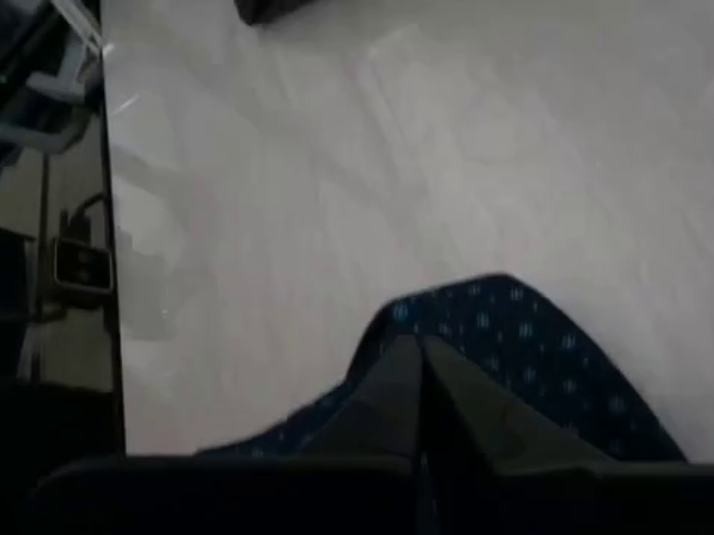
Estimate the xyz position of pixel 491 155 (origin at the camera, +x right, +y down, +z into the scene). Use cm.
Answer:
(6.9, -5.8, 24.6)

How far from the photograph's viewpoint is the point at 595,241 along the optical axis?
0.679 ft

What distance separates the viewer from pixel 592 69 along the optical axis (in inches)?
8.95

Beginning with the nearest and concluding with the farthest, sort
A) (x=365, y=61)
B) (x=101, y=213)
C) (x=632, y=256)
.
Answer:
(x=632, y=256) → (x=365, y=61) → (x=101, y=213)

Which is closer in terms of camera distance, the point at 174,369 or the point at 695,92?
the point at 695,92

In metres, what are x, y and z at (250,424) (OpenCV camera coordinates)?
(-0.063, 0.093, 0.286)

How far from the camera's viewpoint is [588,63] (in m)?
0.229

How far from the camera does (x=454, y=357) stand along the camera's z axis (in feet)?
0.291

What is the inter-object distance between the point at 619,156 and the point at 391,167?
11.9cm

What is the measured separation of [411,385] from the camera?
3.02 inches

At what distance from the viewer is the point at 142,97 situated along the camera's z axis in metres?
0.463

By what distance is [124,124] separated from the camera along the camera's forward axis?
1.539ft

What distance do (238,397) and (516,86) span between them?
0.239 metres

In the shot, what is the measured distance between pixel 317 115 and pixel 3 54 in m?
0.620

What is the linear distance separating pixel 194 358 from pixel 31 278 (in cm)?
237.4

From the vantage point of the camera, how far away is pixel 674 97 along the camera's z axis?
0.203m

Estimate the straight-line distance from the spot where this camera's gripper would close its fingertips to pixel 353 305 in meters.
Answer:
0.161

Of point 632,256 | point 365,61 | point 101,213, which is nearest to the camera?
point 632,256

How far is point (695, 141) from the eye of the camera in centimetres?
19.5

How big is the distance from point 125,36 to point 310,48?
0.289 metres

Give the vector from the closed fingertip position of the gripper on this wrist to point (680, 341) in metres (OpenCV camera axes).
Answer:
(0.111, 0.009, 0.071)

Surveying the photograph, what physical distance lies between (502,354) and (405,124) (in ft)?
0.491

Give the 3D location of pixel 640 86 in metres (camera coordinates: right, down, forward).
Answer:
(0.128, -0.082, 0.213)

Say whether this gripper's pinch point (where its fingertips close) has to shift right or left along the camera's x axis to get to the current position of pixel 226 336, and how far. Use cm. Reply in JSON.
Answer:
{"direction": "left", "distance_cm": 9.9}

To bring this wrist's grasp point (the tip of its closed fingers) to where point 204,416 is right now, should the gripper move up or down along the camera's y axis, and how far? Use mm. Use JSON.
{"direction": "down", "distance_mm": 76}

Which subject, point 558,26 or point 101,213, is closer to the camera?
point 558,26
